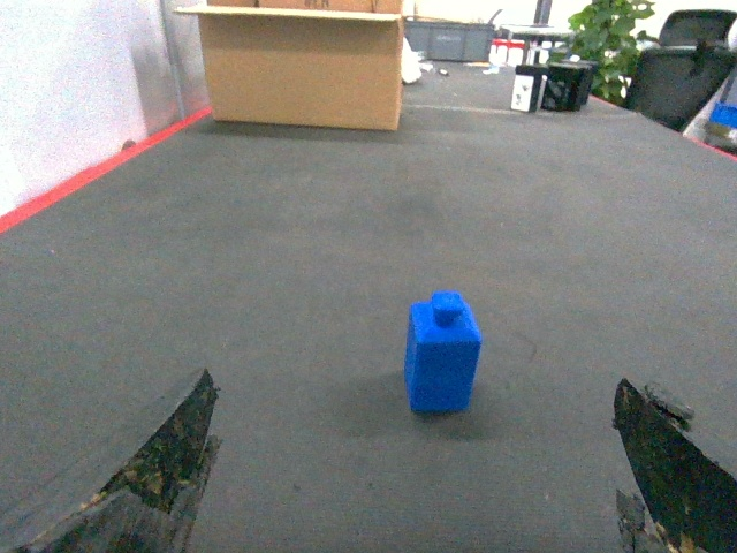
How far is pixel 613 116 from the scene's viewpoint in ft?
4.62

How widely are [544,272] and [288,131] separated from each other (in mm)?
751

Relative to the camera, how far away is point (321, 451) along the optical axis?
1.053ft

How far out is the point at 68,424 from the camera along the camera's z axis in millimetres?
332

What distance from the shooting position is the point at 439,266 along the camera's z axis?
21.59 inches

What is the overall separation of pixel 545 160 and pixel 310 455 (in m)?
0.85

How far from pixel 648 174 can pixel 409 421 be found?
83.7 centimetres

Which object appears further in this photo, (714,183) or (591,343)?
(714,183)

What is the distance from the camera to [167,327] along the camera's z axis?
42.9 centimetres

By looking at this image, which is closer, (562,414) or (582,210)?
(562,414)

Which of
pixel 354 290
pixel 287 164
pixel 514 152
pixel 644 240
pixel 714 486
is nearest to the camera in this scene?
pixel 714 486

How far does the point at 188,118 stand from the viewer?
45.67 inches

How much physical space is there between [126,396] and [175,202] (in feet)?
1.36

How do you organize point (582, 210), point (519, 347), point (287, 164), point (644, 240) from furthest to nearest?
point (287, 164), point (582, 210), point (644, 240), point (519, 347)

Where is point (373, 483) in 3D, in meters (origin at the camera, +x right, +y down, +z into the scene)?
(-0.004, 0.127, 0.302)

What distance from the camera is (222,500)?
28.8 centimetres

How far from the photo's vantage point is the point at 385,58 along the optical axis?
1.03m

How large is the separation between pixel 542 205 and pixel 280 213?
410mm

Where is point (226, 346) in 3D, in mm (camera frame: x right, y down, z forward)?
(-135, 51, 410)

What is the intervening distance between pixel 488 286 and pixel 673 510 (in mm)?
440

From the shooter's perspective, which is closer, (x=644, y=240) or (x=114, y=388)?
(x=114, y=388)

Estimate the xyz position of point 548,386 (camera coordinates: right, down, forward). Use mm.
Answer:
(138, 80, 380)

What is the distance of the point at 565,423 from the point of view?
0.35 metres
